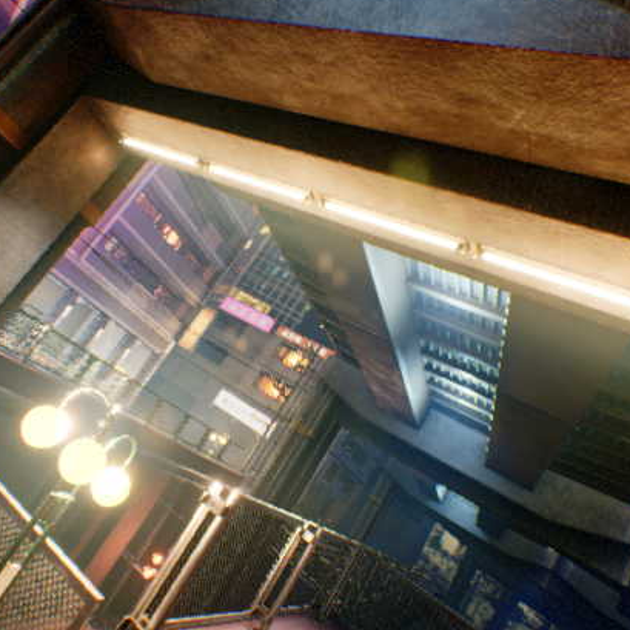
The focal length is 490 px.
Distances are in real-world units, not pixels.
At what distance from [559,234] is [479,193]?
0.96 m

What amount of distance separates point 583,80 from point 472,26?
1.18 m

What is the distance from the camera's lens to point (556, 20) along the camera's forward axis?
4.70 m

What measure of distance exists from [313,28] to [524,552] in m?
48.6

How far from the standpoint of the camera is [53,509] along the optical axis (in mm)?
3284

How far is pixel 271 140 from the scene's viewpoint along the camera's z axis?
711cm

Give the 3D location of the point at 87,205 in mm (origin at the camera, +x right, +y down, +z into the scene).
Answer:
(-4993, -2387, 10338)

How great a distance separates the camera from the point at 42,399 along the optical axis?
1432 cm

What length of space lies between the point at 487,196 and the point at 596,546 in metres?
22.6

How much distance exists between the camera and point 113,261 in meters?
27.0

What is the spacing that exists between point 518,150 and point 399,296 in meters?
9.47

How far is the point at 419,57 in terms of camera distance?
5.30m

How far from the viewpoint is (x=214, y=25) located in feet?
21.3

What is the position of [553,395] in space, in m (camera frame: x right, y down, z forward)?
(5.92, 2.00, 12.93)

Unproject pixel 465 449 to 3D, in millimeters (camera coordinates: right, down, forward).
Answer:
(7060, 6359, 24192)

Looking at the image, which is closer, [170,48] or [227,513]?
[227,513]

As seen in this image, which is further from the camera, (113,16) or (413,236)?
(113,16)

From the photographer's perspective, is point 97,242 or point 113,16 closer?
point 113,16

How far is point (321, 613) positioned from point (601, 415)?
12487 millimetres

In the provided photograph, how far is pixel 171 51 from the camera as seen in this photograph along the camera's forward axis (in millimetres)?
7517

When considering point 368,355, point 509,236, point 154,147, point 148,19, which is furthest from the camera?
point 368,355

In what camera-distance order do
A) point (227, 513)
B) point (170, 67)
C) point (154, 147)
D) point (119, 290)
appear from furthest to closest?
point (119, 290) → point (154, 147) → point (170, 67) → point (227, 513)

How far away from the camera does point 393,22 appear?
5332 millimetres
